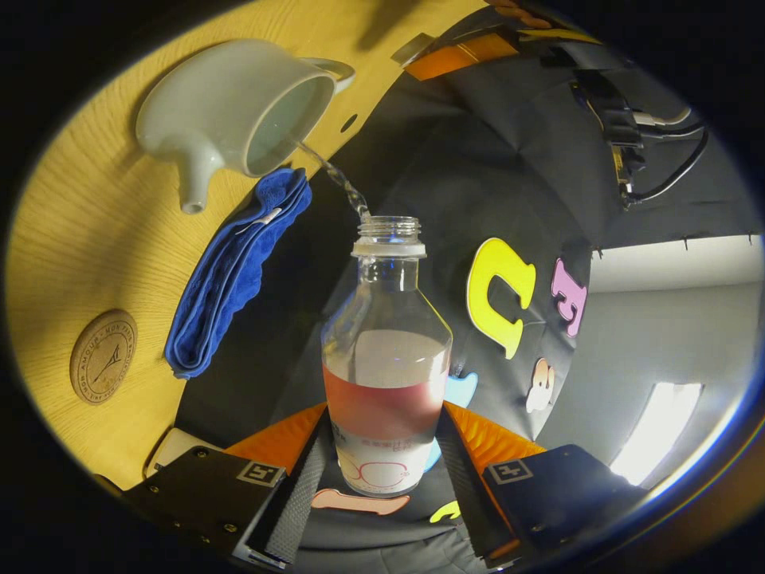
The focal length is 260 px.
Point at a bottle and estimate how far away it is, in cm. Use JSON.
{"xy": [386, 336], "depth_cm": 9.2}
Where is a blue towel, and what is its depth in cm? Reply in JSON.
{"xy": [224, 285], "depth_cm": 24.1}
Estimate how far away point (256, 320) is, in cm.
43.6
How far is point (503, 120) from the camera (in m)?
0.494
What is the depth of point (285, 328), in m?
0.457
